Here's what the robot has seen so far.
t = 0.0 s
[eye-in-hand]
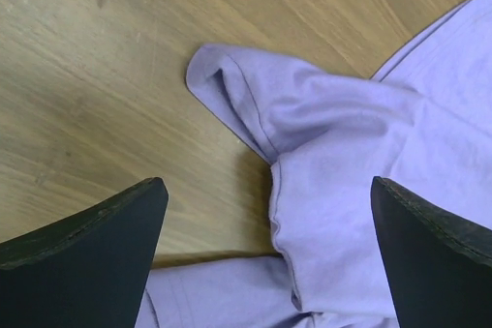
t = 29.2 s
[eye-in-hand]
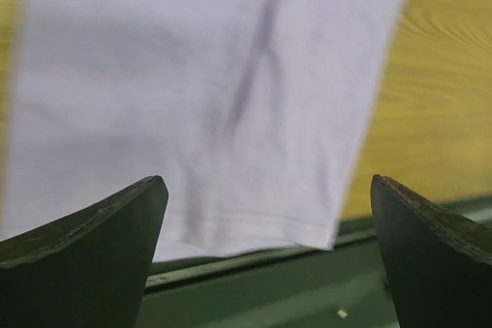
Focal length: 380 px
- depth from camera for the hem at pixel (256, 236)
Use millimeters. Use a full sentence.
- The hem at pixel (256, 236) appears at a camera distance of 299mm.
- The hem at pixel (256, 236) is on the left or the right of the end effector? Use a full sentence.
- Horizontally, the hem at pixel (256, 236) is offset from the gripper to the left.
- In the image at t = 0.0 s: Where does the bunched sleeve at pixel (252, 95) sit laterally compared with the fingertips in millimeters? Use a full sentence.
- Laterally, the bunched sleeve at pixel (252, 95) lies away from the gripper tips by 12mm to the left.
